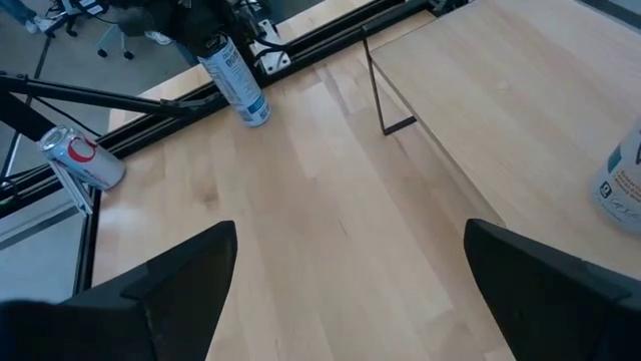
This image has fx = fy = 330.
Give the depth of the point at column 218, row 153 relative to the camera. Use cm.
57.8 cm.
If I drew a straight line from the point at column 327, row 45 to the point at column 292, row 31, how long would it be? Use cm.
12.2 cm.
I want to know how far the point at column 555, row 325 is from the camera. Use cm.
7.2 cm.
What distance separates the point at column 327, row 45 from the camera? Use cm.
62.0 cm.
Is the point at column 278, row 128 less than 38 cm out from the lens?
No.
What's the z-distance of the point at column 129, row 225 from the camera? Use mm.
553 mm.
